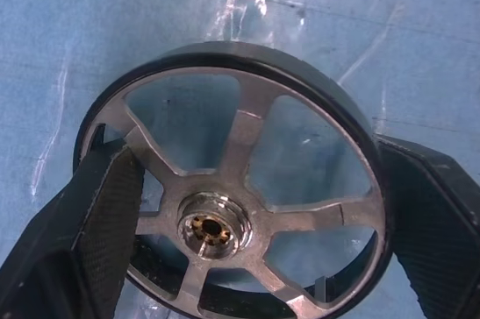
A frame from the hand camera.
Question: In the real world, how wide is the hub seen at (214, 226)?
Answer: ~18 mm

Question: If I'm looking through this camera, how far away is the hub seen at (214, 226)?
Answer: ~90 mm

